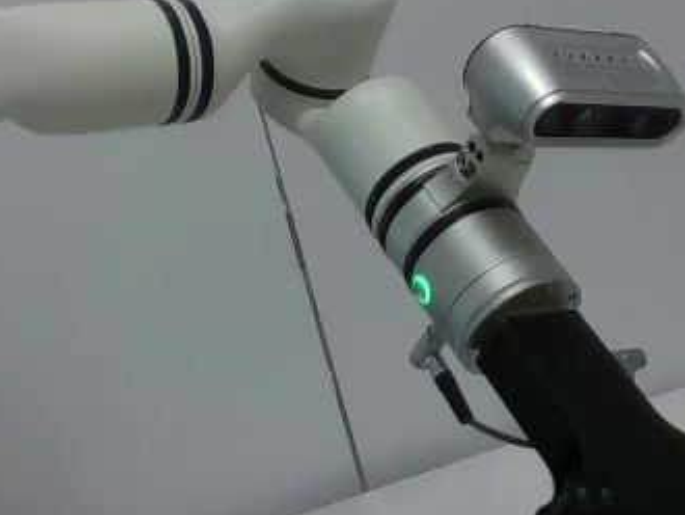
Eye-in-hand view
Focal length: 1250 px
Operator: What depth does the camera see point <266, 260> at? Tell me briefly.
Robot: It's 91.0 cm away.
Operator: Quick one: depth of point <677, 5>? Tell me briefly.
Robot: Maybe 95.2 cm.
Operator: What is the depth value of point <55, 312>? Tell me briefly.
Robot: It's 88.4 cm away.
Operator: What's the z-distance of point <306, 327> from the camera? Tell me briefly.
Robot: That's 91.9 cm.
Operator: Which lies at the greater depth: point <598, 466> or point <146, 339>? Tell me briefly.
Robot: point <146, 339>
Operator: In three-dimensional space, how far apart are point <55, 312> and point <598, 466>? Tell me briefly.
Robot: They're about 51.9 cm apart.
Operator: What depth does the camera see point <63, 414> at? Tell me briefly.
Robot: I'd estimate 88.8 cm.
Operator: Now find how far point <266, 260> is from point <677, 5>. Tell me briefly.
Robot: About 36.8 cm, straight-line.
